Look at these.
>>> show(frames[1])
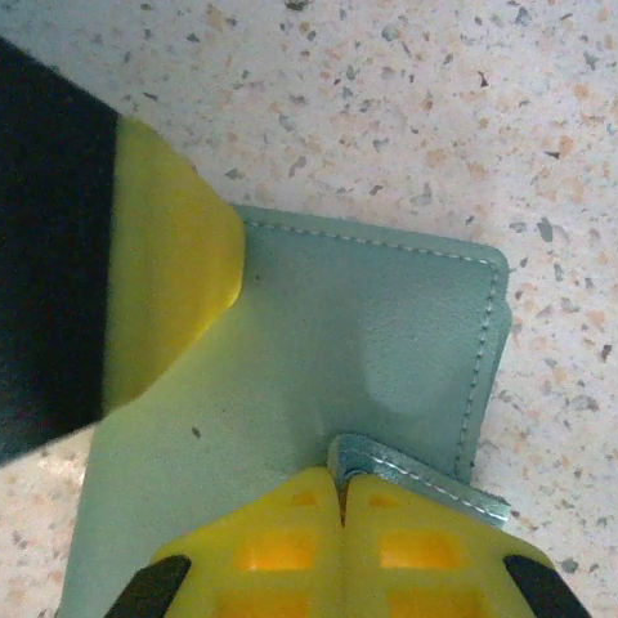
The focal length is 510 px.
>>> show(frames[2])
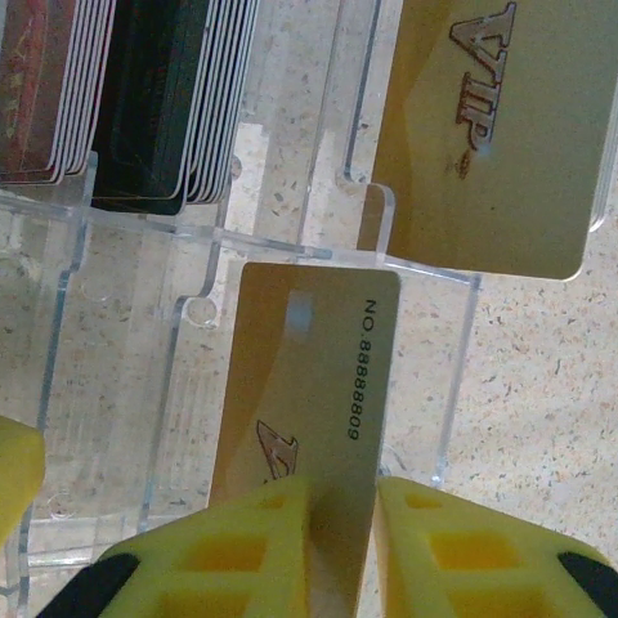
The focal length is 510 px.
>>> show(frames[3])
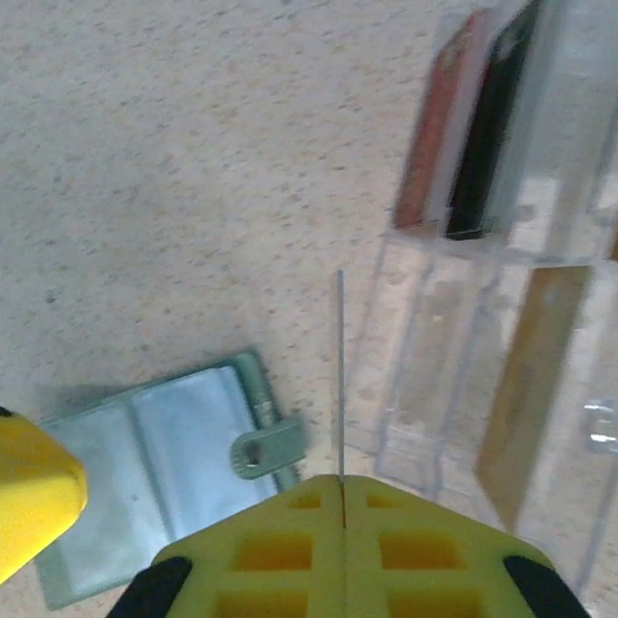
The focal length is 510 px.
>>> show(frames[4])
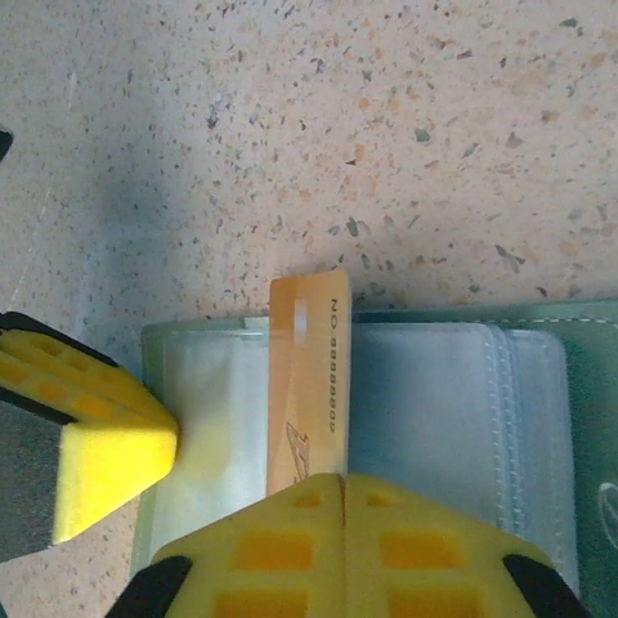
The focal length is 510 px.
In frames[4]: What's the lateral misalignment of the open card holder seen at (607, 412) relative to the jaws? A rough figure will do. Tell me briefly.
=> Should be 4 cm to the right.
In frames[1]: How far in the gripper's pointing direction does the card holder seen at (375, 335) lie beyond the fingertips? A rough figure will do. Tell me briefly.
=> Approximately 2 cm.
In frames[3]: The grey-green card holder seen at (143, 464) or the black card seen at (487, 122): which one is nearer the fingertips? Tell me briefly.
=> closer: the black card
